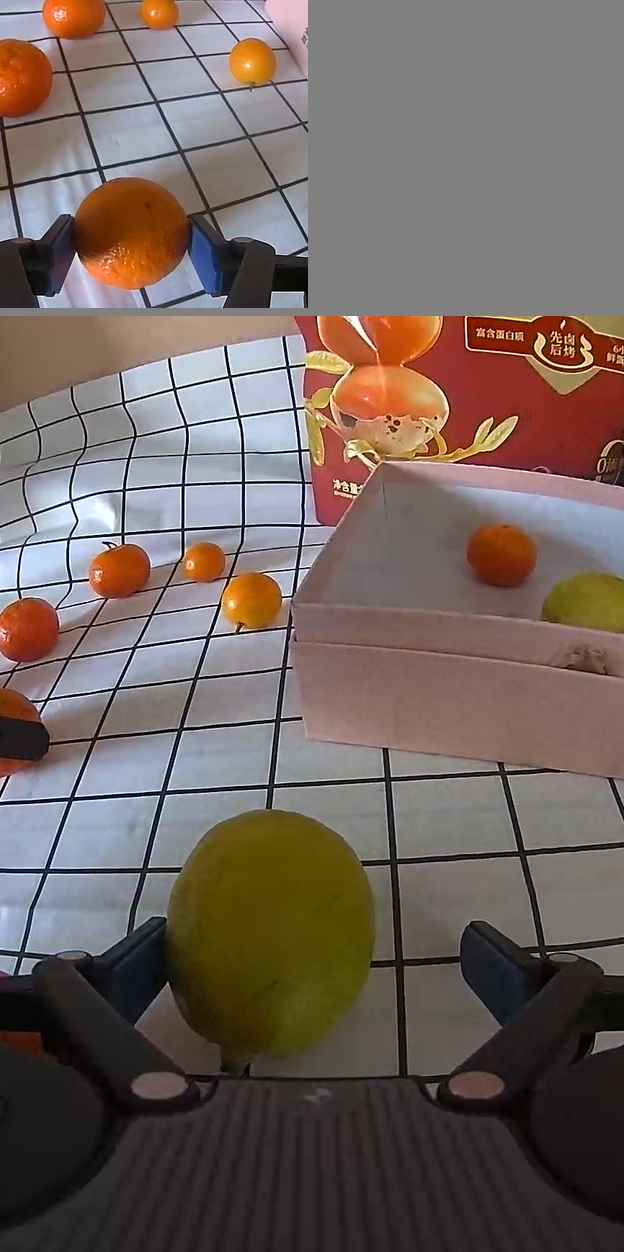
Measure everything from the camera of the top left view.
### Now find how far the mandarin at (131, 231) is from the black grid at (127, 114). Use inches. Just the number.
4.2

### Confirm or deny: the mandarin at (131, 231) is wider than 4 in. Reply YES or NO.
NO

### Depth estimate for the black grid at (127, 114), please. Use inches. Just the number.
8.7

